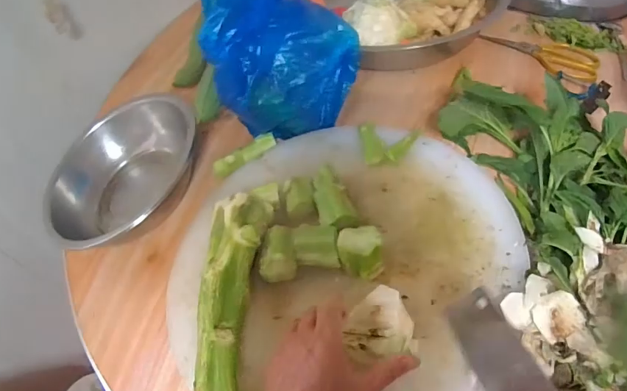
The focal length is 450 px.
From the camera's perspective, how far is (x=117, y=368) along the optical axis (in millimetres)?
521

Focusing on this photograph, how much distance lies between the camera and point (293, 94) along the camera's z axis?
1.851 feet

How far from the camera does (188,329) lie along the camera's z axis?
0.492m

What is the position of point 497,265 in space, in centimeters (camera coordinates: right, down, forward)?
(19.6, 7.0, 45.0)

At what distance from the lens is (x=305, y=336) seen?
0.356 metres

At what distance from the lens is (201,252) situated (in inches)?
21.39

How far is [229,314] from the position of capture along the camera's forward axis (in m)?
0.449

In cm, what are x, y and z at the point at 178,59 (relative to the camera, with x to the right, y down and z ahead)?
(-27.3, -28.3, 86.4)

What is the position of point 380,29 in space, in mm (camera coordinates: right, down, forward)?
(96, -256, 653)

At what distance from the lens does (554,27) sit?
0.687 m

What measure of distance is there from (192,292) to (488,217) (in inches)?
13.95

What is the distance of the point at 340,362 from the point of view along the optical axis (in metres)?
0.332

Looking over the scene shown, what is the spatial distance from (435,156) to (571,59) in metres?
0.337

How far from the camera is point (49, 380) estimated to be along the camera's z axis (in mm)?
827
